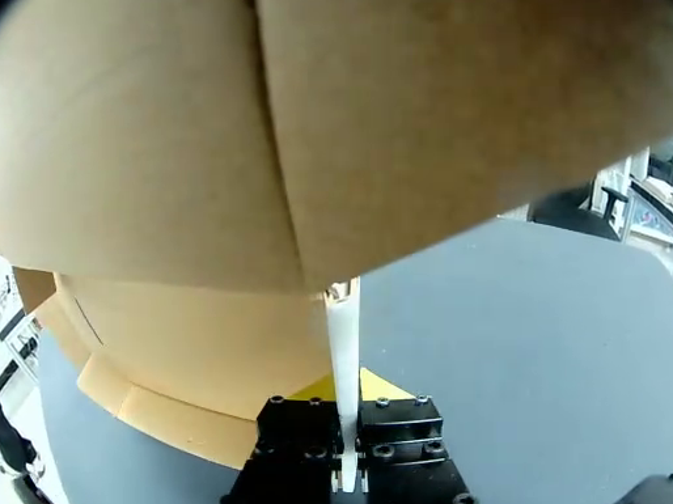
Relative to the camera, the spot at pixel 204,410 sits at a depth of 15.8 cm.
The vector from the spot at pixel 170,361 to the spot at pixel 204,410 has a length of 5.2 cm.
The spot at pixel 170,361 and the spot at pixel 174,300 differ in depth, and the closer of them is the spot at pixel 174,300.
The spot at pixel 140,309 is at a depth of 11.7 cm.
